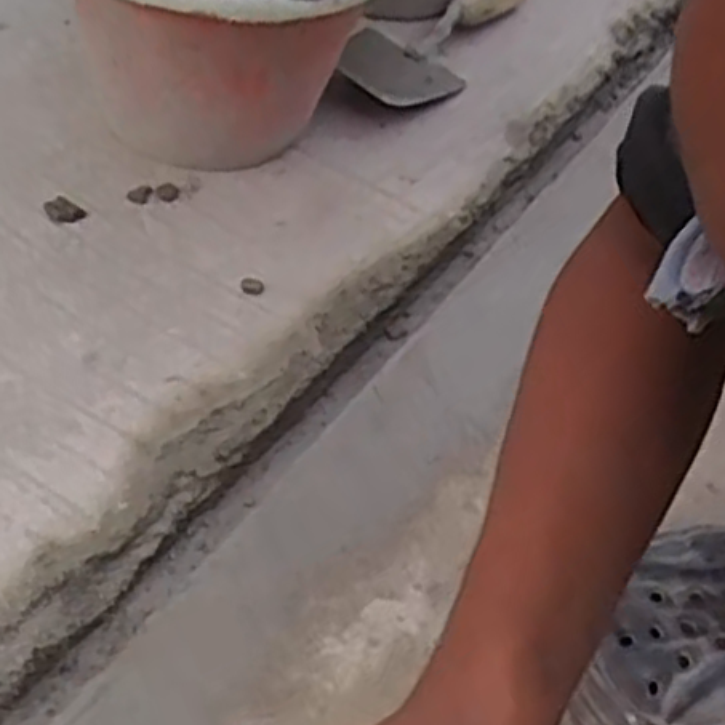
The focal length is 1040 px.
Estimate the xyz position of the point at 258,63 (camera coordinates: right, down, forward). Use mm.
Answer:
(-64, -184, 632)

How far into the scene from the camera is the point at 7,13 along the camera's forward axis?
0.806m

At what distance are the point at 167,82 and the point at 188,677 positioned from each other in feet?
1.286

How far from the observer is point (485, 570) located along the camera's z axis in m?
0.345

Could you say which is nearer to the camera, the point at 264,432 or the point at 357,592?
the point at 357,592

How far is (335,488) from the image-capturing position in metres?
0.552

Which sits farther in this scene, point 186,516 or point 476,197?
point 476,197

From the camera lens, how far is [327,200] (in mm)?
742

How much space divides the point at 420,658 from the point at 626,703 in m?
0.095

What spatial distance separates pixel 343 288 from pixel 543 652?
381 mm

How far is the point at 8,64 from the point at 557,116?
0.450 metres

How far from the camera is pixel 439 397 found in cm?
60.7

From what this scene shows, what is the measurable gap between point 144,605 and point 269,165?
0.352m

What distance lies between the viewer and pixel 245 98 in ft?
2.207

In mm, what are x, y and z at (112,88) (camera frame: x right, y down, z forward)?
(-170, -187, 698)

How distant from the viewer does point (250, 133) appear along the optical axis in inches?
27.85

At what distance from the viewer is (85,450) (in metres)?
0.553

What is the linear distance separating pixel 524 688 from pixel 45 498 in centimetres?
29.8

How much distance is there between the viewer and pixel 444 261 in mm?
746

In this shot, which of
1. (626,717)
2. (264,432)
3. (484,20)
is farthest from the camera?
(484,20)

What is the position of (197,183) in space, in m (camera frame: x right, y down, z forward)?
(-0.114, -0.125, 0.715)

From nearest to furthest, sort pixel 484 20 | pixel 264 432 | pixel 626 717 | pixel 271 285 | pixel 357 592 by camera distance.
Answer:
pixel 626 717 → pixel 357 592 → pixel 264 432 → pixel 271 285 → pixel 484 20

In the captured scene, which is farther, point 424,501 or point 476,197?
point 476,197
